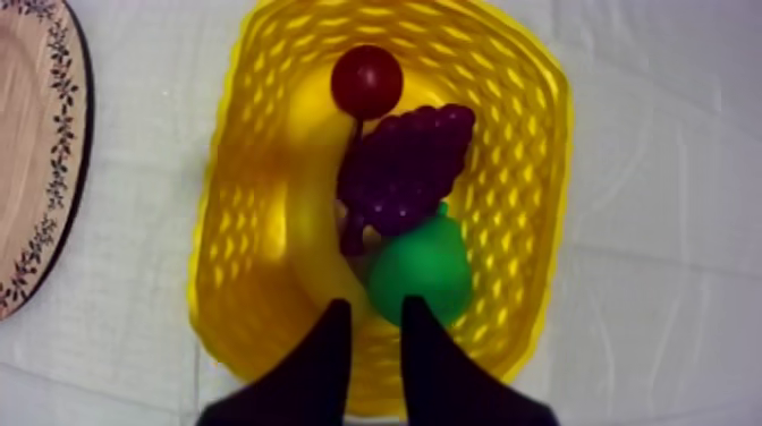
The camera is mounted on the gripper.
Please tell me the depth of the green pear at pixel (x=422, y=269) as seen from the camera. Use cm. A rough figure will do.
About 26 centimeters.

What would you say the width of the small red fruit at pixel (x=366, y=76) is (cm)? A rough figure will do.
My estimate is 5 centimeters.

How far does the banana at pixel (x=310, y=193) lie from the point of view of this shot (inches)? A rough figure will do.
11 inches, roughly.

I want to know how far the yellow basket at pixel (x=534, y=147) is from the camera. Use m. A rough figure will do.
0.25 meters.

